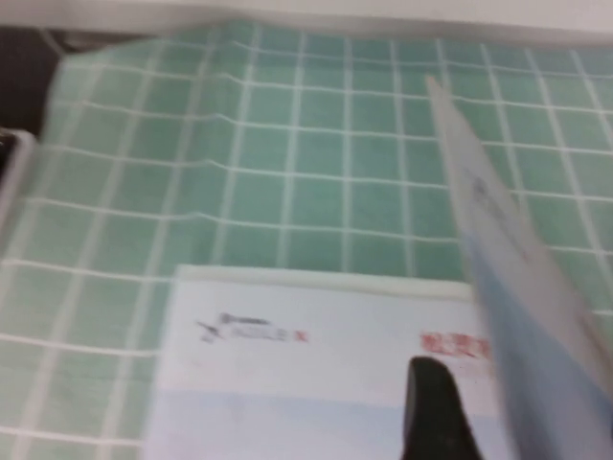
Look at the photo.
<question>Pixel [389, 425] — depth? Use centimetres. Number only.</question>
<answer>27.5</answer>
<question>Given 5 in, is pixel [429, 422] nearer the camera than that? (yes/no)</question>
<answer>yes</answer>
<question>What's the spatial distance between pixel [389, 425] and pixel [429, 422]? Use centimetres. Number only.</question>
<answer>20.1</answer>
